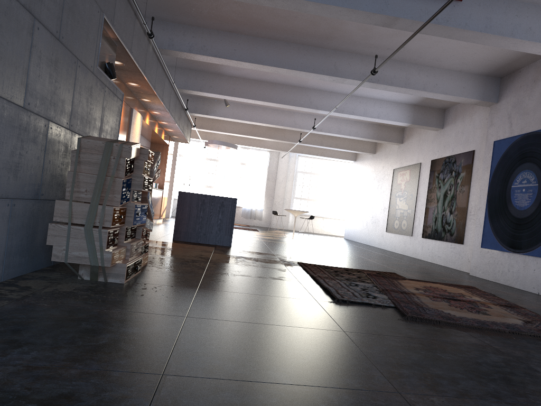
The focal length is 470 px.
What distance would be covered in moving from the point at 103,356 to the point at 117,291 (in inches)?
63.0

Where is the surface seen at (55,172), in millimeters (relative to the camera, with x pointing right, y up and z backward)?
(-2182, 381, -4338)

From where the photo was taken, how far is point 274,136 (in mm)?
17443

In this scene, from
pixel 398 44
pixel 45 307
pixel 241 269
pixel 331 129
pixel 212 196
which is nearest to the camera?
pixel 45 307

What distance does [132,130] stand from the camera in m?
9.14

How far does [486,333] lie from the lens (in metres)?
3.83

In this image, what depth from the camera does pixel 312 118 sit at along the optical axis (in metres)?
14.7

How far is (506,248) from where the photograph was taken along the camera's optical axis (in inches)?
330

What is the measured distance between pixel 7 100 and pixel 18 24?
0.55 m

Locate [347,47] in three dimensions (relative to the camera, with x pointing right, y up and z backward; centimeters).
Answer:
(106, 306, -867)

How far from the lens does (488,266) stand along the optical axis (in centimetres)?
890

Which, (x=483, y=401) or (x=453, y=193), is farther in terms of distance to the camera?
(x=453, y=193)

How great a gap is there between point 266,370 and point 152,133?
10.9 metres

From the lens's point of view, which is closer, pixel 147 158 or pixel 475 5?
pixel 147 158

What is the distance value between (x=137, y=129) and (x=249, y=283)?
5.80m

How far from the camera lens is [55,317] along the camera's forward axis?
9.09 feet

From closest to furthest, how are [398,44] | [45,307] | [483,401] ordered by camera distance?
1. [483,401]
2. [45,307]
3. [398,44]

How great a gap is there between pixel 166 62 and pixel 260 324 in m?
9.31

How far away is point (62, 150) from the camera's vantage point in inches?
175

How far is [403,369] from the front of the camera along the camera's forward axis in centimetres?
258

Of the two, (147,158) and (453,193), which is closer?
(147,158)

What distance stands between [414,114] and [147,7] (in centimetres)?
707

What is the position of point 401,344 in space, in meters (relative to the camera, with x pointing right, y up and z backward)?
(0.74, -0.88, -3.13)
